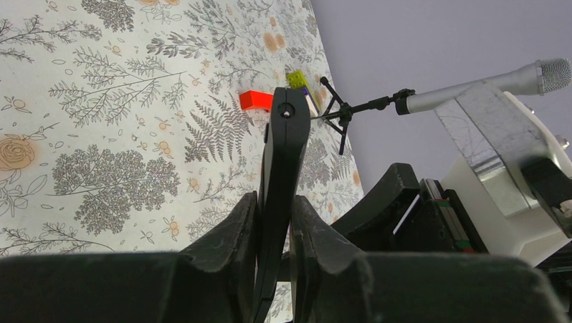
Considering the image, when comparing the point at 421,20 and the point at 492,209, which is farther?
the point at 421,20

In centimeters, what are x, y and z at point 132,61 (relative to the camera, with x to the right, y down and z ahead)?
(-17.8, -11.5, 35.2)

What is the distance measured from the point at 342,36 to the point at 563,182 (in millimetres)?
762

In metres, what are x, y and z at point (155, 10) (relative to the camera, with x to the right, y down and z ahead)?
(-0.168, -0.195, 0.392)

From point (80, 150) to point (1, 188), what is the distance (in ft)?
0.22

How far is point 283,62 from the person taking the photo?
0.62 metres

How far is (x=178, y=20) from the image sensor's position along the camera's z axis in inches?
16.47

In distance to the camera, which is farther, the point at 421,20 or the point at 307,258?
the point at 421,20

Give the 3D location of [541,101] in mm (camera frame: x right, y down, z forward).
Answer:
(509, -120, 614)

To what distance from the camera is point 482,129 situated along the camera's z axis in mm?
109

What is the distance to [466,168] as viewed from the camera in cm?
15.0

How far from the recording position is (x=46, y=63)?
0.28 m

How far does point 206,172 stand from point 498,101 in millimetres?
354

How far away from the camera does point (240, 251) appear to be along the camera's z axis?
0.257 feet

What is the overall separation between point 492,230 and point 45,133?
0.34 meters

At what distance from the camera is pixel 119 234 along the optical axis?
0.31 metres

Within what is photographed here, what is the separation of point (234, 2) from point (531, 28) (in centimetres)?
56.6

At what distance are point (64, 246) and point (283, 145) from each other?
272mm

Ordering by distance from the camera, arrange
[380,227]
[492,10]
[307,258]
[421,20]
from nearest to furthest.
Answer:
1. [307,258]
2. [380,227]
3. [492,10]
4. [421,20]

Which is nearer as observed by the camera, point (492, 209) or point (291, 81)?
point (492, 209)

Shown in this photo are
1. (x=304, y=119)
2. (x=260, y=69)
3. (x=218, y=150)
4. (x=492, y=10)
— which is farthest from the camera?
(x=492, y=10)

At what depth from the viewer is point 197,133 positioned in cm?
41.1

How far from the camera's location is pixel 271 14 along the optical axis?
0.62m
